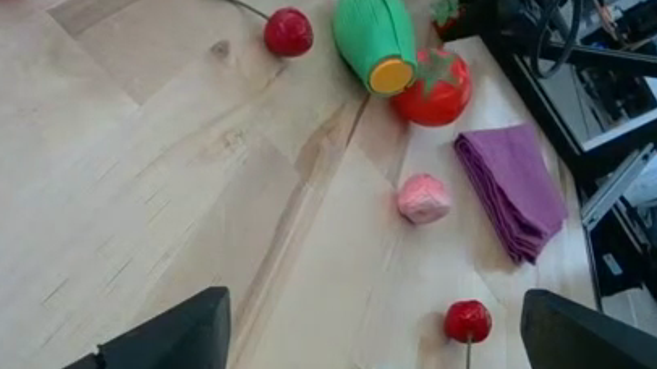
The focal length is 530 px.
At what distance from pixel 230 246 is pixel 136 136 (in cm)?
5.3

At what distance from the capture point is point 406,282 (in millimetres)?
288

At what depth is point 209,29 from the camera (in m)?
0.256

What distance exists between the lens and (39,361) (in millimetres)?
133

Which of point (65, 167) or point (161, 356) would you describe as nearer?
point (161, 356)

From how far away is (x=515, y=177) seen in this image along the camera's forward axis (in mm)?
471

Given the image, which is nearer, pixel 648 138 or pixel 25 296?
pixel 25 296

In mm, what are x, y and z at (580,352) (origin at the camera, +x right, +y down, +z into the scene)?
(42, 28, 84)

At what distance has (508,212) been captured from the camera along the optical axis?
1.437 feet

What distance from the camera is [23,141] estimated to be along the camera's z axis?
0.159m

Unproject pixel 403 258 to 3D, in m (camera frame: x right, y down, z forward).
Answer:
(0.043, 0.043, 0.298)

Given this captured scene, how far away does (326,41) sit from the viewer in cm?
34.7

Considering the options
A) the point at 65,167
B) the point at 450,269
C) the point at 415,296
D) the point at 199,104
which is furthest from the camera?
the point at 450,269

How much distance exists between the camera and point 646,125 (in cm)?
66.7

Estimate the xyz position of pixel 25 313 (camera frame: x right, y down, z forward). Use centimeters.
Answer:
(-8.0, 3.4, 13.6)

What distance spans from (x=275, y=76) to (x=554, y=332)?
8.60 inches

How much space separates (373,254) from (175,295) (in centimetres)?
12.6

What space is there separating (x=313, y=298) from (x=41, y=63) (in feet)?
0.442

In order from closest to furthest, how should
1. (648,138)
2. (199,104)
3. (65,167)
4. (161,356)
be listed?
(161,356), (65,167), (199,104), (648,138)

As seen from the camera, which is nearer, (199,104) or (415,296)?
(199,104)

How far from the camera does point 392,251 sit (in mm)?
292

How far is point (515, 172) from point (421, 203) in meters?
0.204

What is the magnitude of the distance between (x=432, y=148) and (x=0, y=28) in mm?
298
